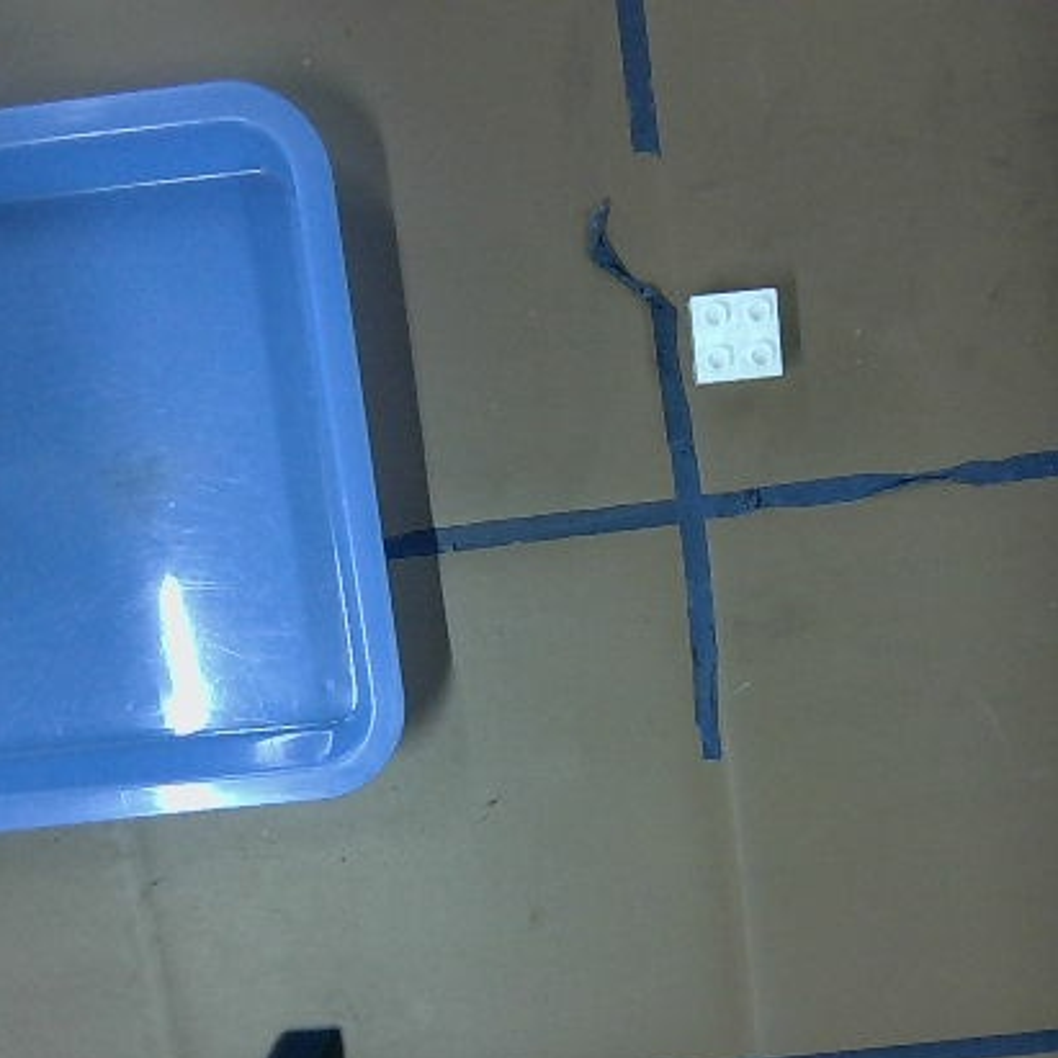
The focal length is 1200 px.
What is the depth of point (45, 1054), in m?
0.512
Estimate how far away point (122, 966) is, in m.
0.505
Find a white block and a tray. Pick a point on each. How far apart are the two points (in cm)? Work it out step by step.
White block: at (732, 328), depth ≈ 43.7 cm
Tray: at (86, 565), depth ≈ 47.7 cm
Gap across the image ≈ 26.7 cm
Depth gap = 47.7 - 43.7 = 4.0 cm
Distance = sqrt(gap across the image^2 + depth gap^2) = sqrt(26.7^2 + 4.0^2) = 27.0 cm
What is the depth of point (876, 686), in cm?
47.6
